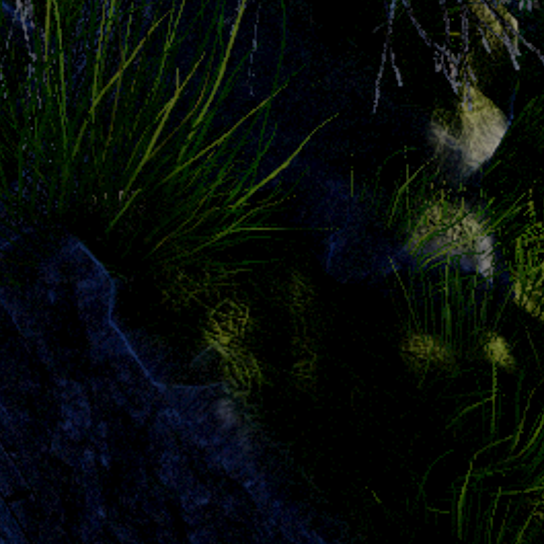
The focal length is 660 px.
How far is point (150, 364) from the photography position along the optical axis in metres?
1.95

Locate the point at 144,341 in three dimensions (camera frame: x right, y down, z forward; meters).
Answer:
(-0.35, 0.21, 1.99)

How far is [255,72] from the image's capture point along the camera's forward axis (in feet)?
10.0

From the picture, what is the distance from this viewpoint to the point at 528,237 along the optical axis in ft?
12.5

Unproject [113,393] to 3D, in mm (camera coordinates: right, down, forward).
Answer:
(-432, 357, 1992)

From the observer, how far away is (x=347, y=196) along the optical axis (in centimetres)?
282

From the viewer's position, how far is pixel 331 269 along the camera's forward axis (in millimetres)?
2655

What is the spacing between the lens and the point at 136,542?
75.6 inches

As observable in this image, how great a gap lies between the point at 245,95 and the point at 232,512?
1893 mm

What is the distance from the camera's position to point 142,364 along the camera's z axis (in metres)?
1.95

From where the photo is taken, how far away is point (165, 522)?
1.88 metres

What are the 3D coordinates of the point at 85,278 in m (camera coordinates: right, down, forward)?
(-0.53, 0.03, 2.09)

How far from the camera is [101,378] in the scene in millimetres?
2019
